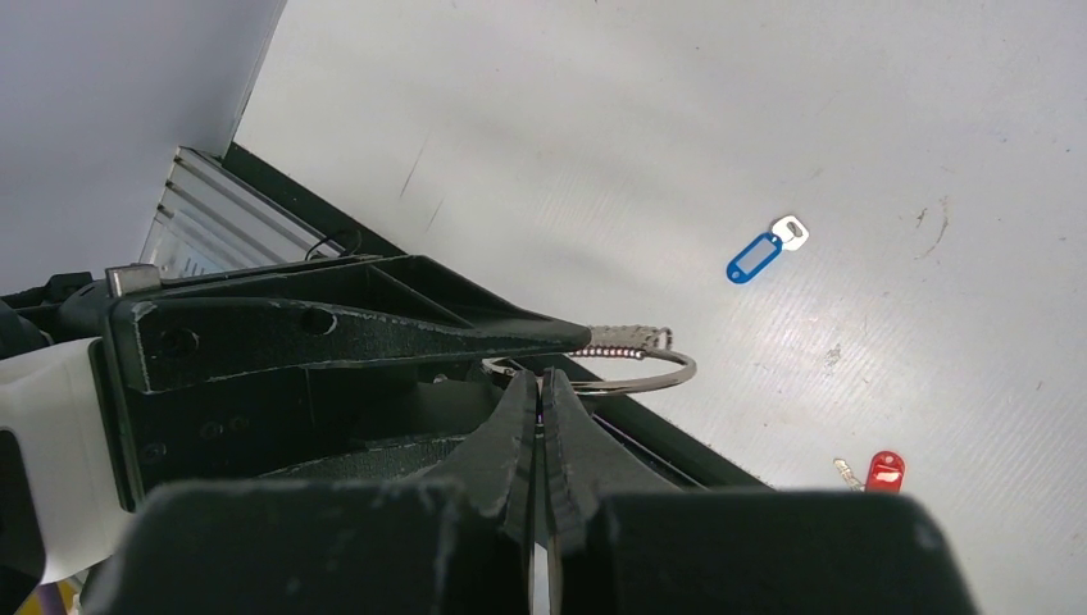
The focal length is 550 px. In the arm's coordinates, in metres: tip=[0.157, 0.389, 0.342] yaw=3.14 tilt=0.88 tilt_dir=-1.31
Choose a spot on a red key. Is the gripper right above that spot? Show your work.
Red key: at (888, 467)
Spot straight below the gripper: (663, 317)
Gap right in the image ≈ 0.168 m
Gap up in the image ≈ -0.113 m
Image right, in the arm's axes = (cos(yaw), sin(yaw)) = (cos(3.14), sin(3.14)) = (-1.000, 0.002)
Image up, in the arm's axes = (-sin(yaw), cos(yaw)) = (-0.002, -1.000)
Move = gap right × image right + gap up × image up = 0.168 × (-1.000, 0.002) + (-0.113) × (-0.002, -1.000) = (-0.168, 0.113) m
New position = tip + move = (0.157, 0.389) + (-0.168, 0.113) = (-0.011, 0.502) m
Distance to move = √((-0.168)² + 0.113²) = 0.202 m
Lined up (within 0.02 m)? 0.202 ≥ 0.02, so no
